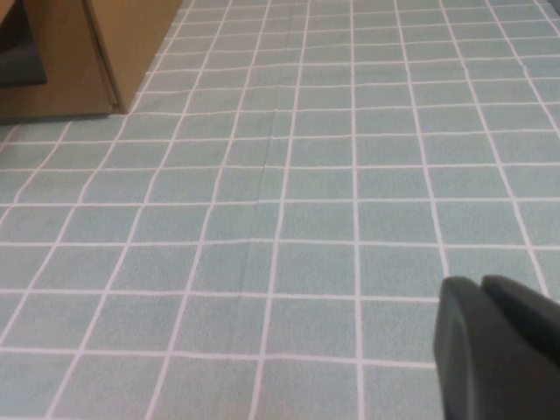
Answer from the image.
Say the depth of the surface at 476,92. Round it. 44cm
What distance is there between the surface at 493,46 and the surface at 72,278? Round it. 42cm
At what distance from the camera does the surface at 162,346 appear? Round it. 27cm
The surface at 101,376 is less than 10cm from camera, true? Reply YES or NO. NO
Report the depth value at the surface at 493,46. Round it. 50cm
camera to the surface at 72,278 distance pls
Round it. 32cm
